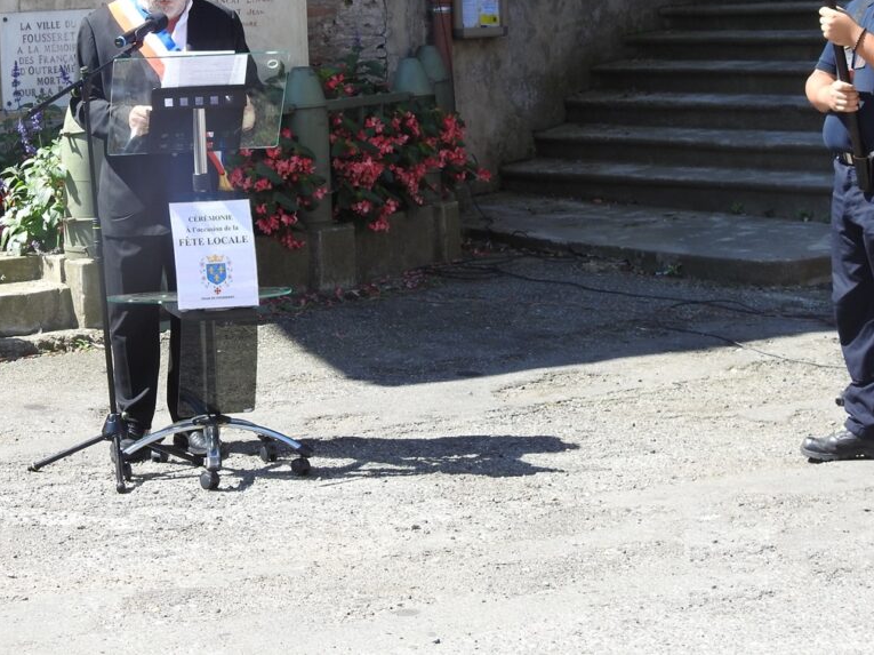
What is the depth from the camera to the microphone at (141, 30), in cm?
577.0
